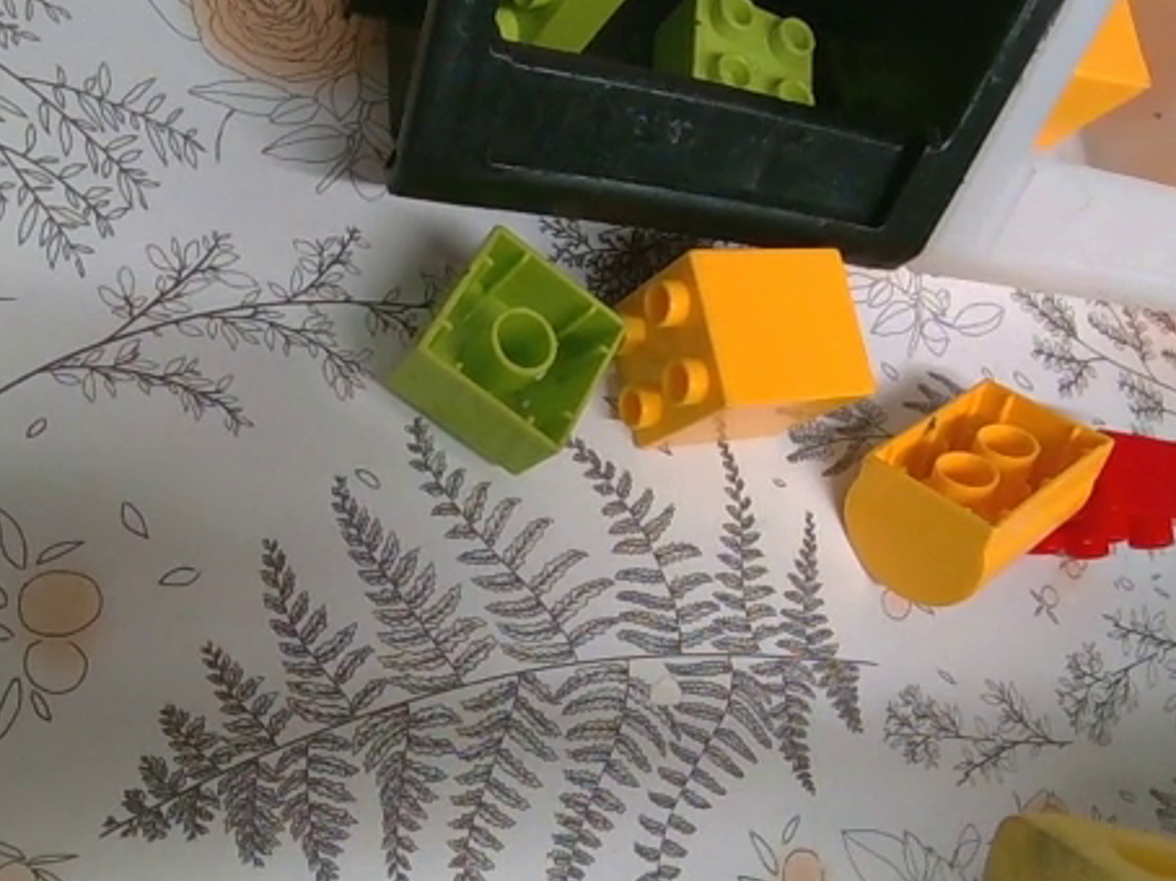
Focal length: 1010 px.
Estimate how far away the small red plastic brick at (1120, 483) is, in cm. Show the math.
True size ≈ 2.6 cm
Edge pixels: (1113, 547), (1127, 434)
Size in pixels = √((1127 - 1113)² + (547 - 434)²) = 114 px
Depth = focal length × true size / size in pixels = 1010 × 2.6 / 114 = 23.0 cm
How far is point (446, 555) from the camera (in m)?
0.19
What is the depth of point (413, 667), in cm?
18.6
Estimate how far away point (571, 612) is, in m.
0.20
